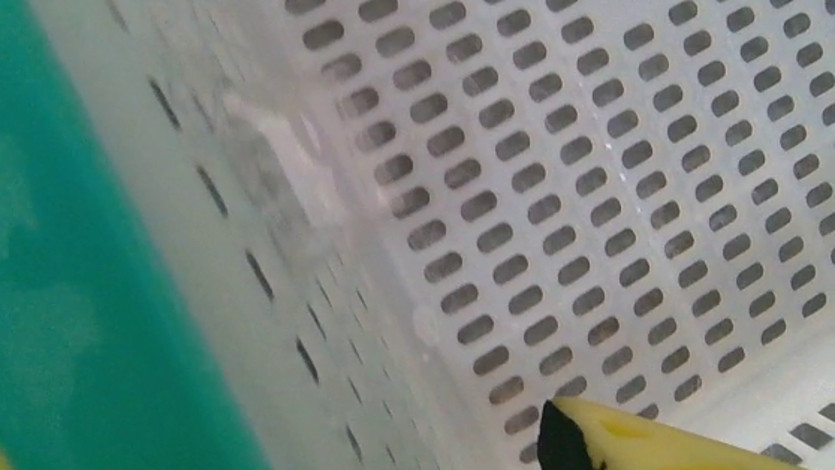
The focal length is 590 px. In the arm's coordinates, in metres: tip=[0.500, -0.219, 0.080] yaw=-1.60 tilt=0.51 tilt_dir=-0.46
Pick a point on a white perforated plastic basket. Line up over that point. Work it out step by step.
White perforated plastic basket: at (500, 105)
Spot straight below the gripper: (310, 356)
Gap right in the picture ~ 0.050 m
Gap up in the picture ~ 0.062 m
Picture right, in the arm's axes = (cos(yaw), sin(yaw)) = (cos(-1.60), sin(-1.60)) = (-0.029, -1.000)
Picture up, in the arm's axes = (-sin(yaw), cos(yaw)) = (1.000, -0.029)
Move = gap right * picture right + gap up * picture up = 0.050 * (-0.029, -1.000) + 0.062 * (1.000, -0.029) = (0.061, -0.052) m
New position = tip + move = (0.500, -0.219) + (0.061, -0.052) = (0.561, -0.271) m
Distance to move = sqrt(0.061**2 + (-0.052)**2) = 0.080 m
Lined up before the move (within 0.02 m)? 0.080 >= 0.02, so no
